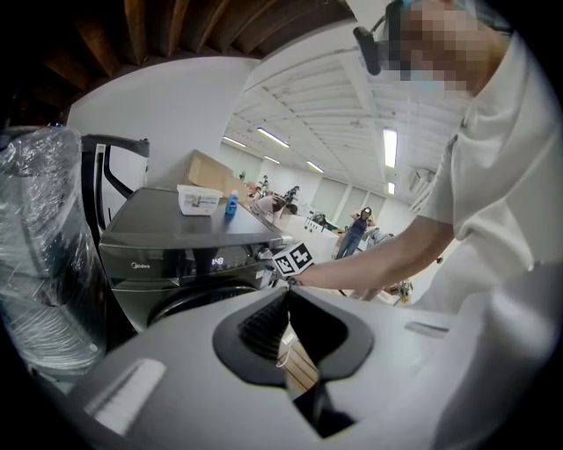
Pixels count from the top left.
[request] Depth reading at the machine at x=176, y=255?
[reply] About 0.267 metres from the camera.
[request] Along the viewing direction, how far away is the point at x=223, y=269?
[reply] Somewhere near 0.380 metres.
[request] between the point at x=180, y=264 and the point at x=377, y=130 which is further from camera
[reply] the point at x=377, y=130
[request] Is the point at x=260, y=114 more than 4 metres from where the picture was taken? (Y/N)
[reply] N
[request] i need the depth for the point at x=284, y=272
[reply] It's 0.345 metres away.
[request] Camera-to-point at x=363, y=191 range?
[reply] Estimated at 4.495 metres.
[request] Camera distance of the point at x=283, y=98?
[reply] I'd estimate 1.940 metres.
